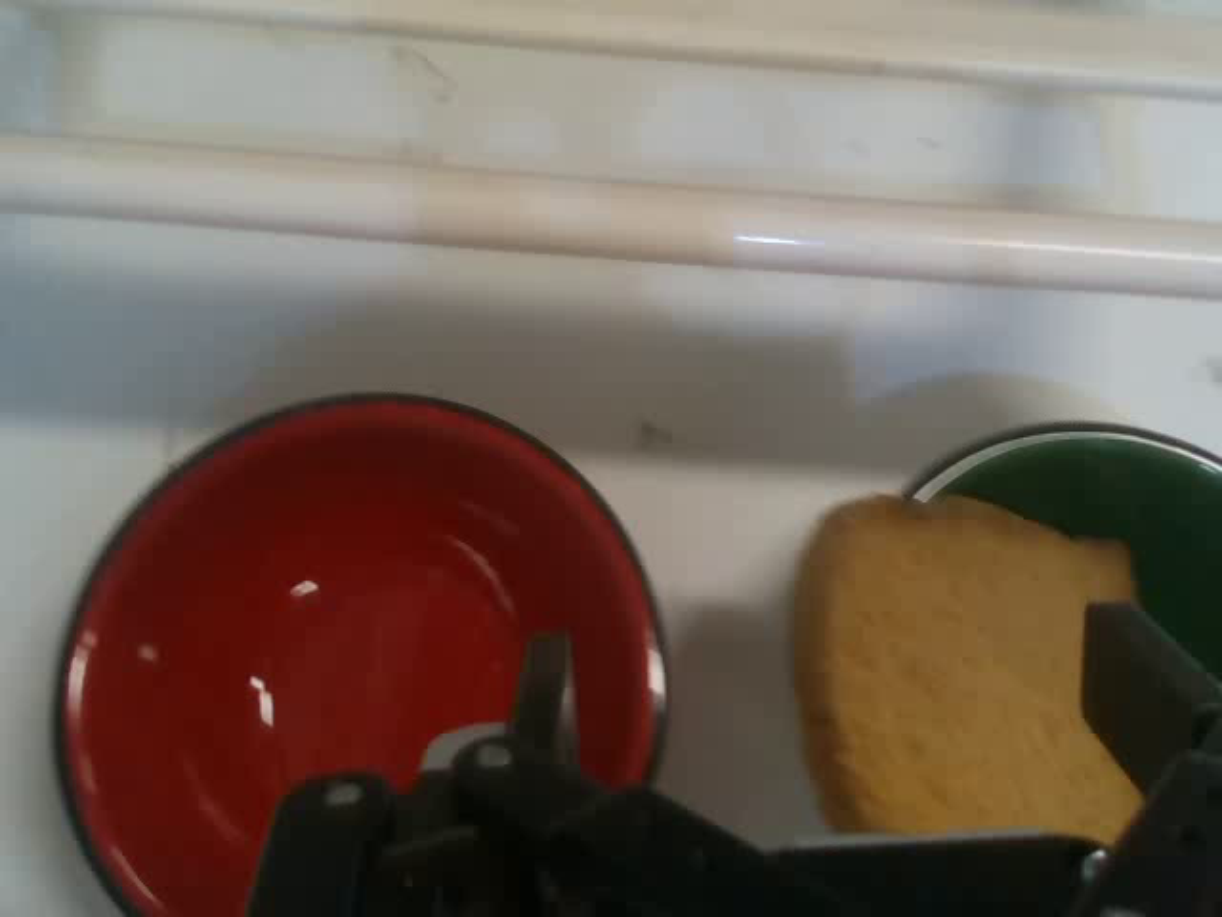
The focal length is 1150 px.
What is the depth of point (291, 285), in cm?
39.5
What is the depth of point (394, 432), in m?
0.32
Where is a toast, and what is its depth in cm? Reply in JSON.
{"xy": [955, 667], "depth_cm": 29.2}
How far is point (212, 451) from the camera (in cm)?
31.4
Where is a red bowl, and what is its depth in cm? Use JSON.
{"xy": [346, 631], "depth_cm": 35.5}
